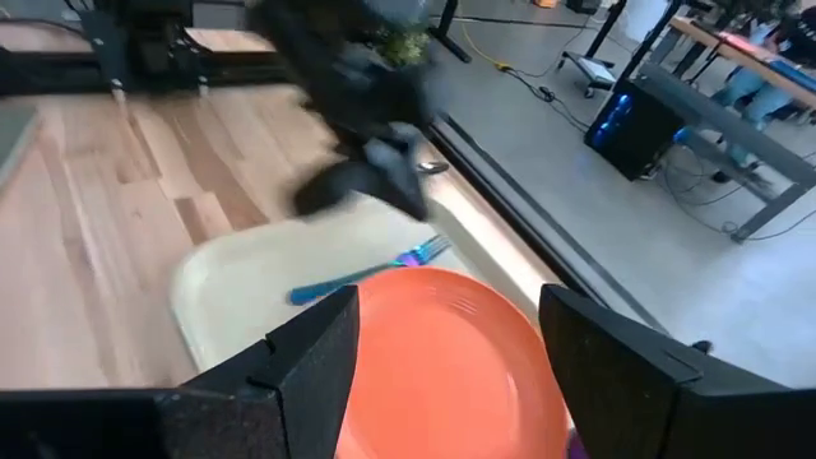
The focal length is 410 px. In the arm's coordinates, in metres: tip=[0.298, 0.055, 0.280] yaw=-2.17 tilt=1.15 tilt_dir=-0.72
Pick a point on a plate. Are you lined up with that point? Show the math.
Plate: at (454, 399)
Going straight down, the gripper lands: below the image
Gap right in the image ≈ 0.116 m
Gap up in the image ≈ 0.106 m
Image right, in the arm's axes = (cos(yaw), sin(yaw)) = (cos(-2.17), sin(-2.17)) = (-0.564, -0.826)
Image up, in the arm's axes = (-sin(yaw), cos(yaw)) = (0.826, -0.564)
Move = gap right × image right + gap up × image up = 0.116 × (-0.564, -0.826) + 0.106 × (0.826, -0.564) = (0.022, -0.156) m
Goal = tip + move = (0.298, 0.055) + (0.022, -0.156) = (0.320, -0.101) m
Length of the move = √(0.022² + (-0.156)²) = 0.158 m
Lined up (within 0.02 m)? 0.158 ≥ 0.02, so no
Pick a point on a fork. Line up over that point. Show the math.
Fork: at (417, 256)
Going straight down, the gripper lands: below the image
Gap right in the image ≈ 0.079 m
Gap up in the image ≈ 0.292 m
Image right, in the arm's axes = (cos(yaw), sin(yaw)) = (cos(-2.17), sin(-2.17)) = (-0.564, -0.826)
Image up, in the arm's axes = (-sin(yaw), cos(yaw)) = (0.826, -0.564)
Move = gap right × image right + gap up × image up = 0.079 × (-0.564, -0.826) + 0.292 × (0.826, -0.564) = (0.197, -0.230) m
Goal = tip + move = (0.298, 0.055) + (0.197, -0.230) = (0.495, -0.175) m
Length of the move = √(0.197² + (-0.230)²) = 0.303 m
Lined up to begin with (within 0.02 m)? 0.303 ≥ 0.02, so no
